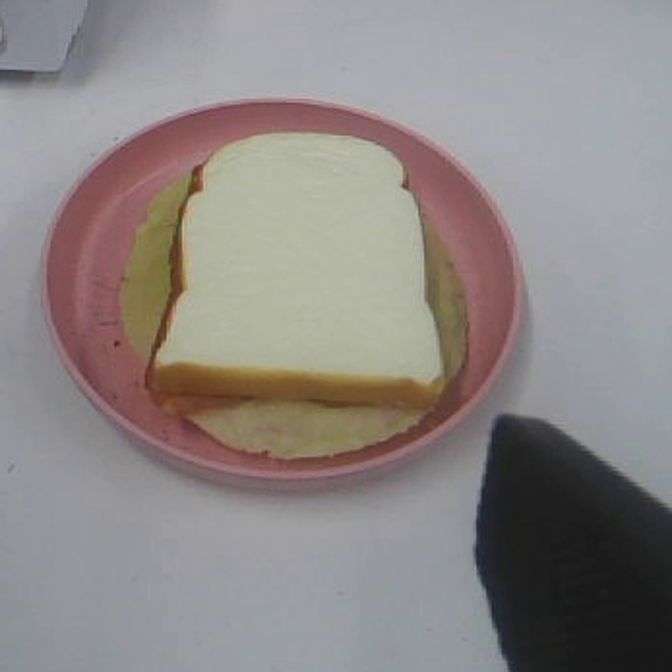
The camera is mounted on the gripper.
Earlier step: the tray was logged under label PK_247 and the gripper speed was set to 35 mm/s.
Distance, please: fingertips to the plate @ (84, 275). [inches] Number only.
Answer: 13.1
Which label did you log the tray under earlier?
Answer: PK_247.
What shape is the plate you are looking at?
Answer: Round.
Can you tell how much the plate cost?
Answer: No, I can't tell its price.
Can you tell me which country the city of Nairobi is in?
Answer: Nairobi is in Kenya.
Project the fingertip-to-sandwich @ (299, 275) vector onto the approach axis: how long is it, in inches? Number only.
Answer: 10.3
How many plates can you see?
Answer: One.
